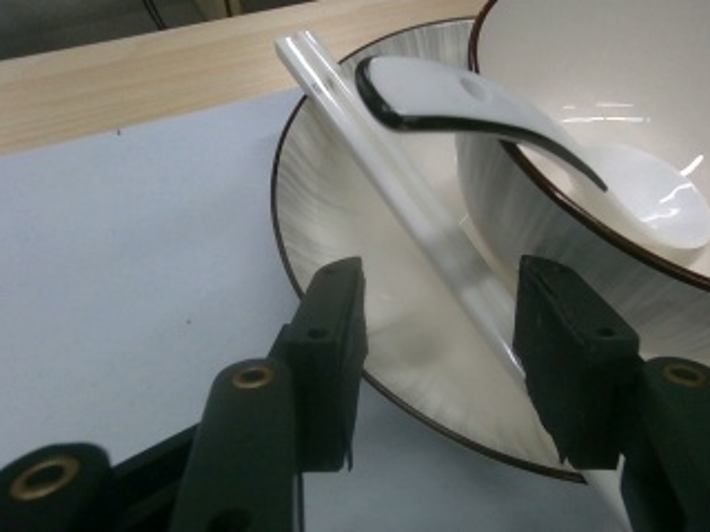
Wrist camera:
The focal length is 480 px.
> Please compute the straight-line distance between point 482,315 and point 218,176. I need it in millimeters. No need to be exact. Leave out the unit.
125
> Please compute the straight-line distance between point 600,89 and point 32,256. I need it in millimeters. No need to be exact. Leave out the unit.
194
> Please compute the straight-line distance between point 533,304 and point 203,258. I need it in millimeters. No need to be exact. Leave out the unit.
119
